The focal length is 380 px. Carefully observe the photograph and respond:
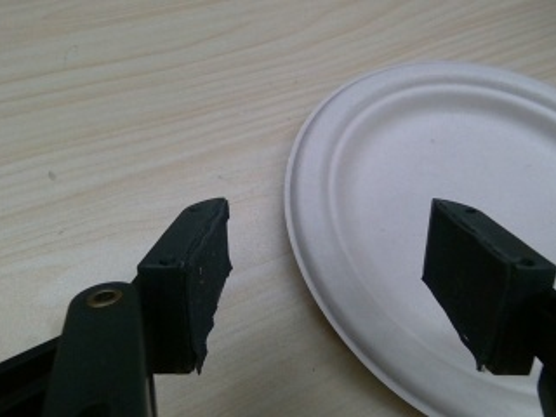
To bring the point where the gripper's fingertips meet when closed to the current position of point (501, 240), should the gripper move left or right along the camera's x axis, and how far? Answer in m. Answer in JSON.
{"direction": "right", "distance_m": 0.030}

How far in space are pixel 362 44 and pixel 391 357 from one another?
0.181m

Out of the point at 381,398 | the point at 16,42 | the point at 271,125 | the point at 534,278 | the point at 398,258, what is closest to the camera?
the point at 534,278

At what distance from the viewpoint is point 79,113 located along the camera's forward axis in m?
0.183

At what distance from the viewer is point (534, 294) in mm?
66

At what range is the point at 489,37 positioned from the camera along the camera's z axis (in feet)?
0.768

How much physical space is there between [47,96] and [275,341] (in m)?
0.161

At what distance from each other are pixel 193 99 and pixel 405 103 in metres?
0.109

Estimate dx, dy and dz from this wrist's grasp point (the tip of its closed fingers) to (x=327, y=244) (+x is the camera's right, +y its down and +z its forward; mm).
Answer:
(3, 6, 25)

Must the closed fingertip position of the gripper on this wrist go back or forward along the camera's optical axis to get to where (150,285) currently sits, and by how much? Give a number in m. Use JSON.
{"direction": "back", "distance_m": 0.043}

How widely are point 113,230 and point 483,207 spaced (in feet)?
0.517

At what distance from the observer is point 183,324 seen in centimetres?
7.1

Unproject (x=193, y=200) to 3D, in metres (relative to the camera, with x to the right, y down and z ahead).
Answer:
(-0.035, -0.003, 0.161)

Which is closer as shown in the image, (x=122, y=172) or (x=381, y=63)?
(x=122, y=172)

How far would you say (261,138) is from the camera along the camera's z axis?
0.593 feet

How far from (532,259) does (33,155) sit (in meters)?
0.187

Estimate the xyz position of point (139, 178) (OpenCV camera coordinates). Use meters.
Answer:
(-0.059, -0.013, 0.165)

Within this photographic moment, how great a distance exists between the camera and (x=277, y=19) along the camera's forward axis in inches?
9.17

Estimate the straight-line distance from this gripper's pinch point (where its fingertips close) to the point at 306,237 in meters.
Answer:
0.026

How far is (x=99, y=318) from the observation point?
0.063 meters

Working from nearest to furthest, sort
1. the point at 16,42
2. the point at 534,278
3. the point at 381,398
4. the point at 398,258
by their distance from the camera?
1. the point at 534,278
2. the point at 381,398
3. the point at 398,258
4. the point at 16,42

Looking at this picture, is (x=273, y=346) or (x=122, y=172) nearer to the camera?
(x=273, y=346)

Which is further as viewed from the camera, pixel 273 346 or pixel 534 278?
pixel 273 346

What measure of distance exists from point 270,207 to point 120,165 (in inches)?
2.69

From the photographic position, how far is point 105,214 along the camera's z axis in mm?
155

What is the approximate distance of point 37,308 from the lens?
135 millimetres

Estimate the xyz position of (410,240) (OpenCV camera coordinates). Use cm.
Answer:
(5.5, 1.3, 15.4)
